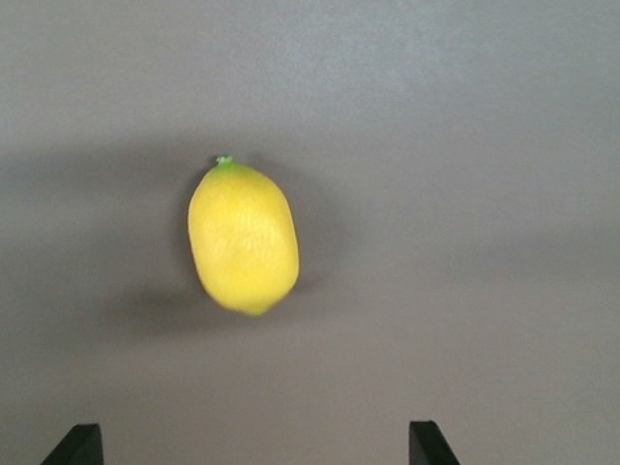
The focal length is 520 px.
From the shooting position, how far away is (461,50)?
0.309m

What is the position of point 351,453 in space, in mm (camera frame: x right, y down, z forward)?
(29, 159, 374)

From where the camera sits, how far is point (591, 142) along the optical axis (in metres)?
0.329

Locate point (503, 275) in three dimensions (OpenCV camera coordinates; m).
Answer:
(0.127, 0.028, 0.347)

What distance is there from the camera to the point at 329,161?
320mm

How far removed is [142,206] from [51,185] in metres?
0.055

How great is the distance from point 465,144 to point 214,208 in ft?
0.520

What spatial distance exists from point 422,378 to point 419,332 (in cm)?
3.5

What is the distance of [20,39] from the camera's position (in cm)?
28.8

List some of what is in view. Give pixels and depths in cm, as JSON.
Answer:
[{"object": "yellow lemon", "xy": [245, 236], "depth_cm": 27.5}]

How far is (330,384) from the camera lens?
0.358m

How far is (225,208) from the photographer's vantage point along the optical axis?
27.5cm

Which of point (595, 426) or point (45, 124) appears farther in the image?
point (595, 426)

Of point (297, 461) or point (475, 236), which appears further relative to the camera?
point (297, 461)

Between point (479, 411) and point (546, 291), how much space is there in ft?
0.321

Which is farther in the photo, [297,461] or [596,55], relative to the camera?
[297,461]

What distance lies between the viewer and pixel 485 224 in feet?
1.106

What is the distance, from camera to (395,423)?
37.0cm
